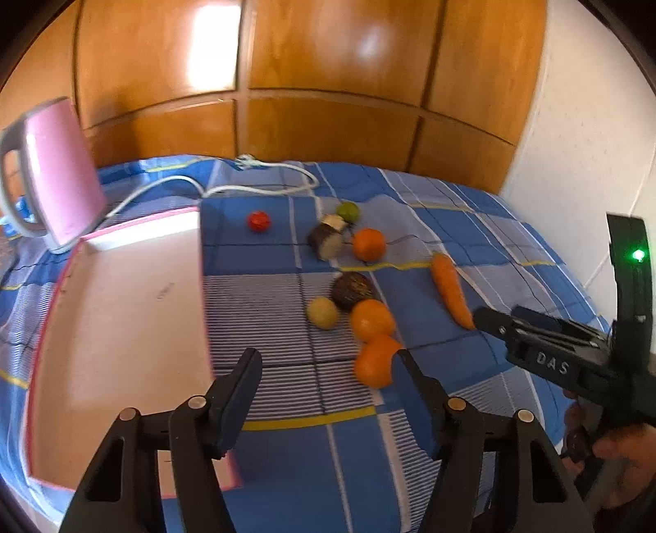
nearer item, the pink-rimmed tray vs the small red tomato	The pink-rimmed tray
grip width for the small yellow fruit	29 mm
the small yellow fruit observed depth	208 mm
